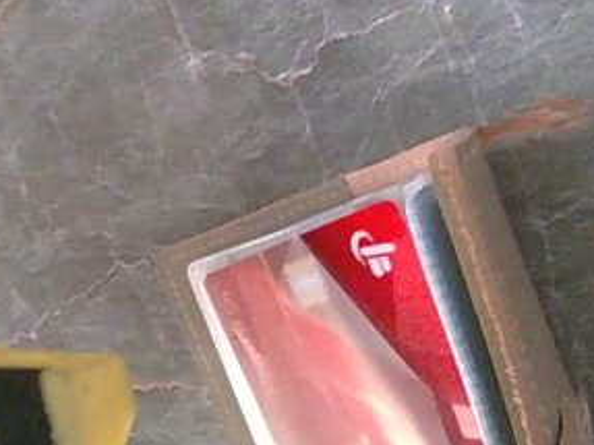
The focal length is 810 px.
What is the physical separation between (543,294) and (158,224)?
101 mm

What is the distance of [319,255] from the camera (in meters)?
0.176

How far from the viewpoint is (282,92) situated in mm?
186

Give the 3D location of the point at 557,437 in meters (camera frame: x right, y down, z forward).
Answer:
(0.046, 0.038, 0.142)

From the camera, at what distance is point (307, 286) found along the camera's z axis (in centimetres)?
18.0

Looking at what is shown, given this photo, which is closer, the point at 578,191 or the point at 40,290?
the point at 578,191

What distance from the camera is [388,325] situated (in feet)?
0.558

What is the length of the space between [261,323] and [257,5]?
0.072m

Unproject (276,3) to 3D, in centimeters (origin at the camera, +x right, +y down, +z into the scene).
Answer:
(-0.5, -4.7, 18.2)

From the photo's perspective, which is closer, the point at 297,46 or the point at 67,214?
the point at 297,46

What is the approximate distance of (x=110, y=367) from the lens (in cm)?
17.7

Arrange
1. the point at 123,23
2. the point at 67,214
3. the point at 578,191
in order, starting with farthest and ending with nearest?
the point at 67,214, the point at 123,23, the point at 578,191

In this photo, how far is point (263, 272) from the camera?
0.606ft

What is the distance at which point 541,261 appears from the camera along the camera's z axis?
0.164m

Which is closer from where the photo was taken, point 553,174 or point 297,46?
point 553,174

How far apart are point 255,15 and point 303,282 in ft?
0.198

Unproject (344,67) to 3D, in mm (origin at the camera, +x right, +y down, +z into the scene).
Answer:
(10, -33, 177)

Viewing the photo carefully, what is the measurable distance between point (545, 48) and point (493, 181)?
0.087ft

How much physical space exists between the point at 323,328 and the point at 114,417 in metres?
0.050

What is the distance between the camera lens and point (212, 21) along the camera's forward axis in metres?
0.192

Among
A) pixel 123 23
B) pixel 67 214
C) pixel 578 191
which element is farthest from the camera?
pixel 67 214

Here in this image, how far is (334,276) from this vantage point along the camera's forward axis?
175 mm
